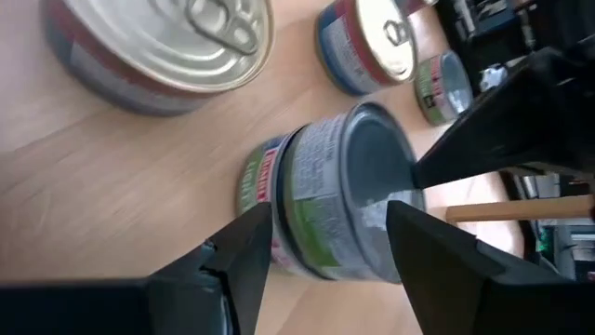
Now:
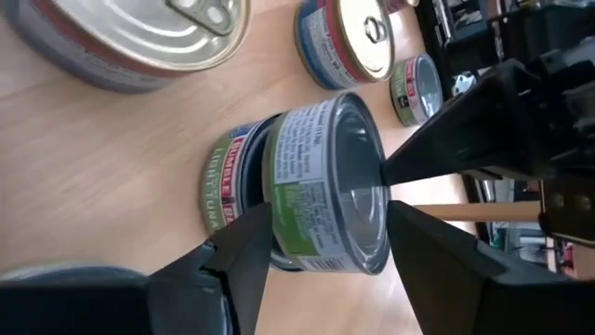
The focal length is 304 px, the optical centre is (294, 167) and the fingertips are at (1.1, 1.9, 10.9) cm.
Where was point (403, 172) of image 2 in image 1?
[435, 174]
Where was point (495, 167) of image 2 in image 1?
[537, 162]
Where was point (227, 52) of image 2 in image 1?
[254, 70]
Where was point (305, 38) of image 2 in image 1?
[327, 48]
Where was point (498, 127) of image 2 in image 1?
[536, 120]
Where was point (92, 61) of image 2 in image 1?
[134, 91]
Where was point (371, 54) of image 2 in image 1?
[393, 56]
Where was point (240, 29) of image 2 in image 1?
[265, 46]
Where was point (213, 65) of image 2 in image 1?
[241, 84]
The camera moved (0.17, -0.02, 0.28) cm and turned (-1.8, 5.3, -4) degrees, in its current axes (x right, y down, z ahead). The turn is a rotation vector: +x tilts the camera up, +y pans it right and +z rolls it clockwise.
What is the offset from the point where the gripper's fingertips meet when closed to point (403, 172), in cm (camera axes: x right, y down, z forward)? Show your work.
Same point in image 1: (435, 174)
Lens distortion: small
Corrected for the turn = (435, 174) rotated by (1.8, -5.3, 4) degrees = (402, 173)
Parallax in x = 402 - 403 = -1 px, too small to triangulate
Depth by eye ≈ 17.6 cm
Right of the camera = (x - centre x) · depth / focal length = (403 - 294) · 17.6 / 304 = 6.3 cm
Down from the camera = (y - centre y) · depth / focal length = (172 - 167) · 17.6 / 304 = 0.3 cm
From the fingertips = (right, down, depth) - fingertips = (6.3, 0.3, 17.6) - (1.1, 1.9, 10.9) = (5.2, -1.6, 6.7) cm
Is that point where the fingertips would close? no
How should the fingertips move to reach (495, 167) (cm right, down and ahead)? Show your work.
Same point in image 1: (537, 162)
Lens distortion: small
Corrected for the turn = (537, 162) rotated by (1.8, -5.3, 4) degrees = (494, 168)
Parallax in x = 494 - 495 = -1 px, too small to triangulate
Depth by eye ≈ 15.8 cm
Right of the camera ≈ 10.6 cm
Down from the camera ≈ 0.0 cm
From the fingertips = (right, down, depth) - fingertips = (10.6, 0.0, 15.8) - (1.1, 1.9, 10.9) = (9.5, -1.9, 4.9) cm
Is that point where the fingertips would close? no
